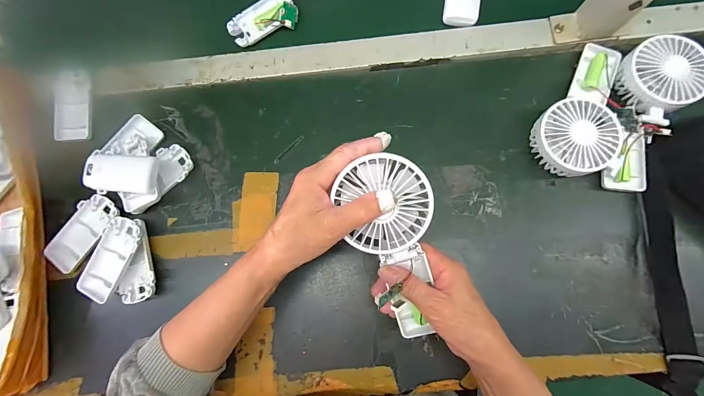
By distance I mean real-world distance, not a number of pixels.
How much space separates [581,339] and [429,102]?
1.077ft

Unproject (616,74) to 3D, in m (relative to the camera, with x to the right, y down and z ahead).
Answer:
(0.330, -0.154, 0.396)

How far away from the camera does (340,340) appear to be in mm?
369

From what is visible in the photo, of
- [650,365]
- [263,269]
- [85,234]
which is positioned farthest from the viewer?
[85,234]

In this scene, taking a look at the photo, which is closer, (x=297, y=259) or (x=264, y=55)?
(x=297, y=259)

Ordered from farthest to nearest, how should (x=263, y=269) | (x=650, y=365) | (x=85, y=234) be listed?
(x=85, y=234) → (x=650, y=365) → (x=263, y=269)

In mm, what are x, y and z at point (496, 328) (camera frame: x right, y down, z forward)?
(126, 113, 276)

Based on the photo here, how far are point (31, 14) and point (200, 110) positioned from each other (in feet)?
1.182

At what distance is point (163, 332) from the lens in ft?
0.933

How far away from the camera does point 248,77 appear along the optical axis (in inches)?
16.88

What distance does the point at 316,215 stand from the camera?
258 mm

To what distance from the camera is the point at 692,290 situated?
364mm

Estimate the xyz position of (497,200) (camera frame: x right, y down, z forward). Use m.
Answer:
(0.179, 0.003, 0.390)

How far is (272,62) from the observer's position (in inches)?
16.86

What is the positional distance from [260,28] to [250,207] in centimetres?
24.7

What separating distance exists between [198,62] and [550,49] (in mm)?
474

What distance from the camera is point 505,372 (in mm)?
265

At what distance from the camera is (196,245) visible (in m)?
0.391

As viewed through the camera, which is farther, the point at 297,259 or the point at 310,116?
the point at 310,116

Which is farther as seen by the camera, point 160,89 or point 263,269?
point 160,89

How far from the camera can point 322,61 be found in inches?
16.87

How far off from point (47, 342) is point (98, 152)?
8.94 inches

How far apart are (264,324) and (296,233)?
0.592 feet
